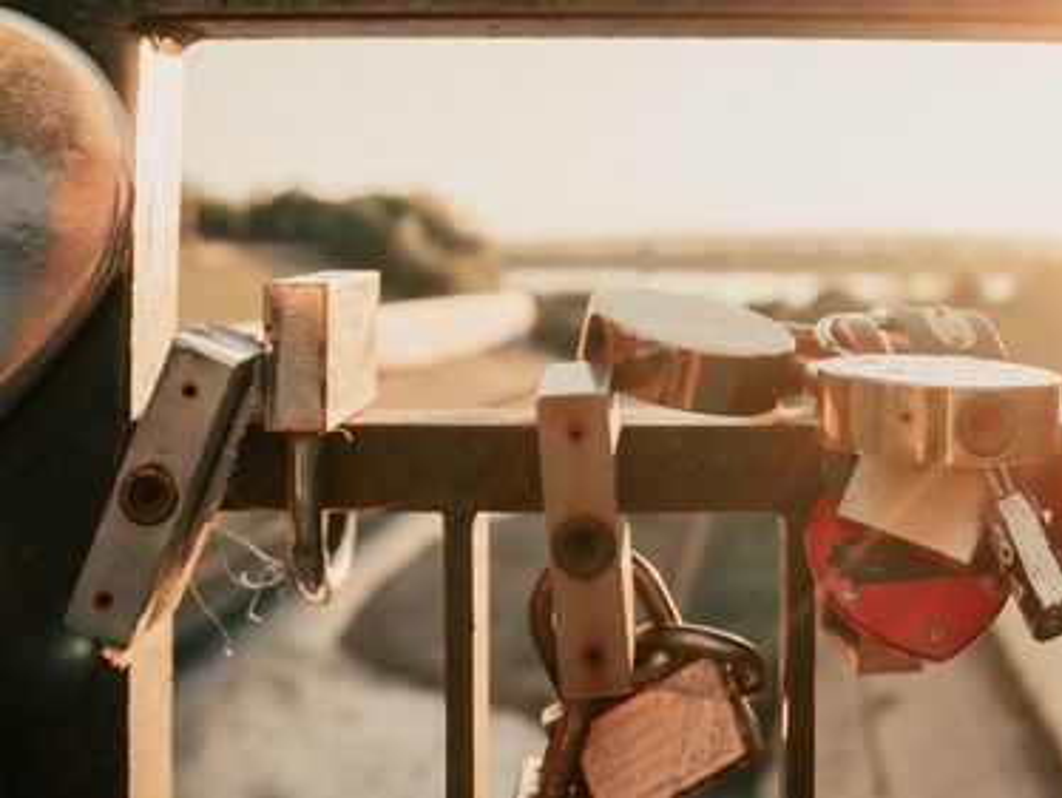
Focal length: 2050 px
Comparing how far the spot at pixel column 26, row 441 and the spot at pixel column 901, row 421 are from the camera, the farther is the spot at pixel column 26, row 441.
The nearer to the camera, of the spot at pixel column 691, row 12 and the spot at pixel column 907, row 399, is the spot at pixel column 907, row 399.
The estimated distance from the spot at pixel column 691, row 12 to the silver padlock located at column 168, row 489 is 0.175 m.
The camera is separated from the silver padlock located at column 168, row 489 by 0.484 m.
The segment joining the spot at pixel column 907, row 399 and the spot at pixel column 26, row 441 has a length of 0.230 m.
